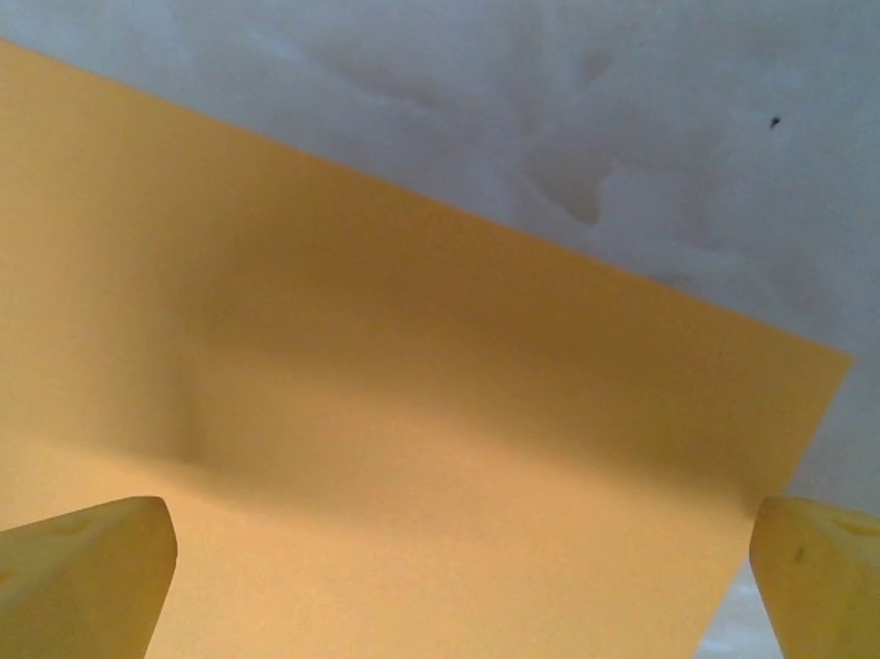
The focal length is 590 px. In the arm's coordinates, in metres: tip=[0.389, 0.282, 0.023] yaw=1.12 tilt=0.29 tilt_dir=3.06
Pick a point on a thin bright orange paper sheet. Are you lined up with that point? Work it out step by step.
Thin bright orange paper sheet: at (427, 434)
Going straight down, the gripper lands at: (470, 498)
Error right in the image ≈ -0.008 m
Error up in the image ≈ 0.012 m
Image right, in the arm's axes = (cos(yaw), sin(yaw)) = (cos(1.12), sin(1.12)) = (0.436, 0.900)
Image up, in the arm's axes = (-sin(yaw), cos(yaw)) = (-0.900, 0.436)
Move = error right × image right + error up × image up = -0.008 × (0.436, 0.900) + 0.012 × (-0.900, 0.436) = (-0.014, -0.002) m
New position = tip + move = (0.389, 0.282) + (-0.014, -0.002) = (0.375, 0.280) m
Distance to move = √((-0.014)² + (-0.002)²) = 0.014 m
Lined up (within 0.02 m)? 0.014 < 0.02, so yes
